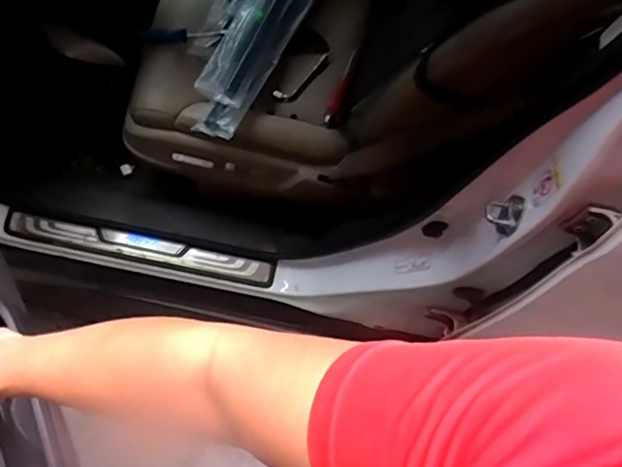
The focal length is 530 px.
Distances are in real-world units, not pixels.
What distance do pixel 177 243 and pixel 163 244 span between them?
0.03m

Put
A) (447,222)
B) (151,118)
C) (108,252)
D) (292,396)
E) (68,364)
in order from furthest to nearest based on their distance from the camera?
(108,252), (151,118), (447,222), (68,364), (292,396)

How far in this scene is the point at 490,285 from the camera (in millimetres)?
866

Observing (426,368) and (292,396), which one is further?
(292,396)

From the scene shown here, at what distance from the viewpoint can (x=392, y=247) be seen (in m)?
0.96

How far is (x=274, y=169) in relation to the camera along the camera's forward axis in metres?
1.01

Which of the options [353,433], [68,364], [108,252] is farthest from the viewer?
[108,252]

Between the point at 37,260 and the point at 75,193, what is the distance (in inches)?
7.55

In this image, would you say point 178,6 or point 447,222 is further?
point 178,6

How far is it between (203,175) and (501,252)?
0.55 meters

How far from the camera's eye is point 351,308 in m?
1.09

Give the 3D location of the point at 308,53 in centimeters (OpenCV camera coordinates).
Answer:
(-0.9, -35.8, 107.7)

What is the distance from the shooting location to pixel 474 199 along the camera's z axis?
2.584 feet

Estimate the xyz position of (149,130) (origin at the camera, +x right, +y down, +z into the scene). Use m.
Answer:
(-0.301, -0.192, 0.962)

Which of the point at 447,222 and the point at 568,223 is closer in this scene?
the point at 568,223

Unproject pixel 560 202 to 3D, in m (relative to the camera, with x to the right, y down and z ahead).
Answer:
(0.287, -0.035, 0.663)

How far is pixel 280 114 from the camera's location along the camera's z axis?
1013mm

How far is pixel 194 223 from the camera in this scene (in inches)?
44.36

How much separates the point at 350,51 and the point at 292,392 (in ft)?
2.97

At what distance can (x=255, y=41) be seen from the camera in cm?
96.8

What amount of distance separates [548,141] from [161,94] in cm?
61.3

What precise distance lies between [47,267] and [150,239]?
260mm

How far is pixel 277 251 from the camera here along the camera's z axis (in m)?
1.12
